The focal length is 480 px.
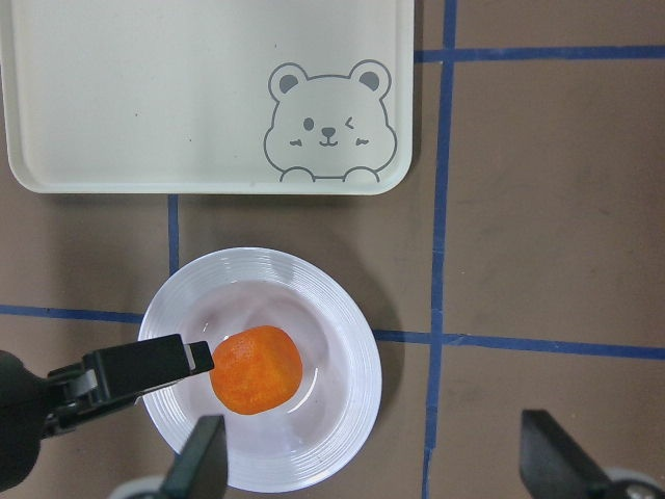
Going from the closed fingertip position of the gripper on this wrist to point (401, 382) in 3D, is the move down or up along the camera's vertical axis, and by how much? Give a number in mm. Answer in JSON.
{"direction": "down", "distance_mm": 62}

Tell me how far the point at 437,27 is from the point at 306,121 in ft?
0.428

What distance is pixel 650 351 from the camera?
1.295 feet

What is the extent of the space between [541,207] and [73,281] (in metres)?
0.440

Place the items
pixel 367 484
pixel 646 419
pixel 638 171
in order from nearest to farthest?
pixel 638 171
pixel 646 419
pixel 367 484

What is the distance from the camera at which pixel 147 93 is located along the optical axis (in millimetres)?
435

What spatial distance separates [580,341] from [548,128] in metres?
0.178

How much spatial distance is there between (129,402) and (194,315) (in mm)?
159

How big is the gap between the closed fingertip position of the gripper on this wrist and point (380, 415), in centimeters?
30.0

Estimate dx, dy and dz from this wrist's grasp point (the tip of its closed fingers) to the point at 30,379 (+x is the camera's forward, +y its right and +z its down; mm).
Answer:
(93, -172, 11)

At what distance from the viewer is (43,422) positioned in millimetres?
243

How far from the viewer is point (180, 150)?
17.20 inches

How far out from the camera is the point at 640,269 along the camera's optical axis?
0.388m

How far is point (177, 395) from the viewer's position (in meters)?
0.446

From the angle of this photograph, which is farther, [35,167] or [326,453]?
[35,167]

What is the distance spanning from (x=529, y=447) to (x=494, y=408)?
12.08 inches

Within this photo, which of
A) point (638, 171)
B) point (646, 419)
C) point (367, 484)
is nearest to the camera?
point (638, 171)

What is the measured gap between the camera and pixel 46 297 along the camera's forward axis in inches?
19.12

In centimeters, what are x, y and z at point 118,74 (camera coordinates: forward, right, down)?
(43.7, -19.5, -15.9)

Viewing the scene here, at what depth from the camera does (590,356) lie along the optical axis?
15.89 inches

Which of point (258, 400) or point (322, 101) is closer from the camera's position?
point (258, 400)

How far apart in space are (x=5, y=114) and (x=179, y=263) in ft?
0.704

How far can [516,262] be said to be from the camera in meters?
0.404

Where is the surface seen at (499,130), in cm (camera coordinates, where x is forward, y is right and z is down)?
(39.1, 13.3, -9.6)

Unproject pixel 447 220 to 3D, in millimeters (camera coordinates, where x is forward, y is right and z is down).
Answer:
(409, 95, -24)

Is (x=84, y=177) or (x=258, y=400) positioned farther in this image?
(x=84, y=177)

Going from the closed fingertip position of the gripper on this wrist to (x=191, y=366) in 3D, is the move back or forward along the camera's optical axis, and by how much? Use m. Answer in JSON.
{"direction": "forward", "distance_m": 0.130}
